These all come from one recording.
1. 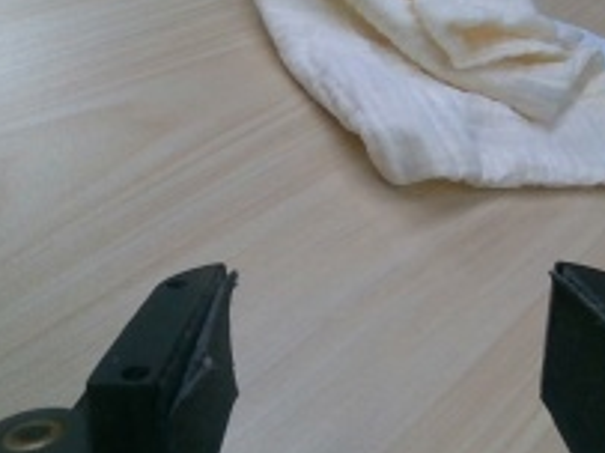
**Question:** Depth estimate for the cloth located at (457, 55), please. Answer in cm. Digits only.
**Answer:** 27

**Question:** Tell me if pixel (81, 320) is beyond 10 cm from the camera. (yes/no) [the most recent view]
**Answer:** Yes

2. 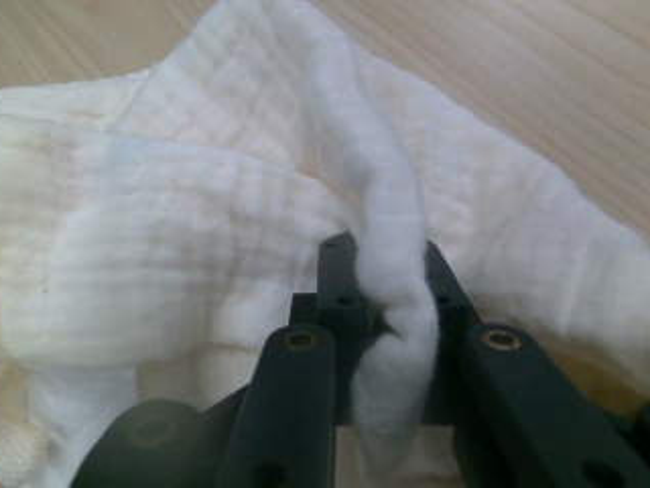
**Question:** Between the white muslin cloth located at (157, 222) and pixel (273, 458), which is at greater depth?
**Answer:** white muslin cloth located at (157, 222)

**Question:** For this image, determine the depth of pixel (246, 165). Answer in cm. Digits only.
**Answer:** 12

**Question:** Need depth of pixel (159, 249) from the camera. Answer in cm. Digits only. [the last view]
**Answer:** 11

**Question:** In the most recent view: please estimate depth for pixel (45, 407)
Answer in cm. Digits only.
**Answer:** 10

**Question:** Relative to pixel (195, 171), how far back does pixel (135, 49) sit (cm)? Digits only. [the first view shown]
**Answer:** 4

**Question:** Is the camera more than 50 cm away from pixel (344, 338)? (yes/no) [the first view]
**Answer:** No

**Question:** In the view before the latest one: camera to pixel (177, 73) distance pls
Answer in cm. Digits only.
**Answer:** 26

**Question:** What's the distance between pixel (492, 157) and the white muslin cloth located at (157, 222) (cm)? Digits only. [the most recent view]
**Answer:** 9

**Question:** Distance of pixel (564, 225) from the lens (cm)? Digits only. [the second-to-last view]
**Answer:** 24

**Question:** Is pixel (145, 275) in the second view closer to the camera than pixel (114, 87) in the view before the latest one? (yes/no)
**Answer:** Yes

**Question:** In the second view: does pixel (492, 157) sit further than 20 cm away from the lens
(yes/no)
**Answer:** No

